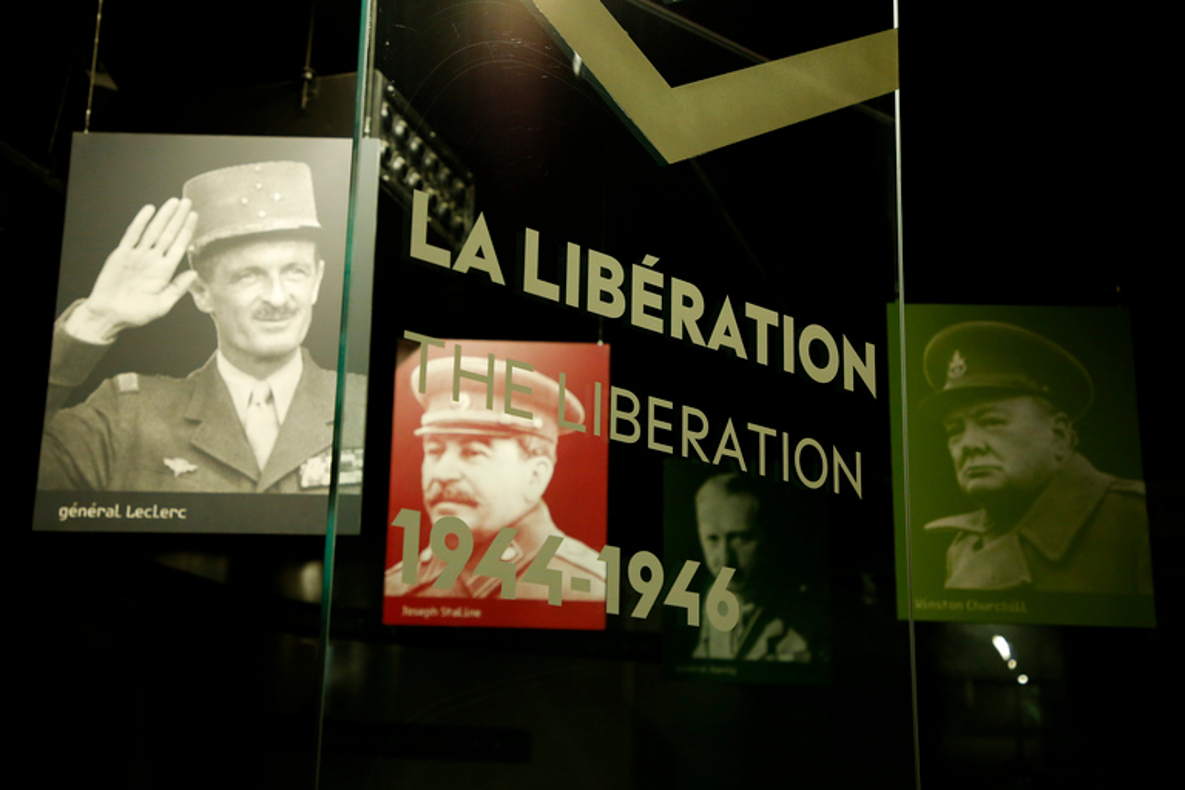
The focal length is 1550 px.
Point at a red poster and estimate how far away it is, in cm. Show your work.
Location: (497, 485)
Endpoints: (488, 627), (509, 343)
Apparent span = √((509 − 488)² + (627 − 343)²) = 285 px
Real span ≈ 70.0 cm
Depth = focal length × real span / apparent span = 1550 × 70.0 / 285 = 380.7 cm
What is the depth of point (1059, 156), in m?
5.03
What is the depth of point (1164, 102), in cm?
505.7
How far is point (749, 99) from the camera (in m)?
4.04
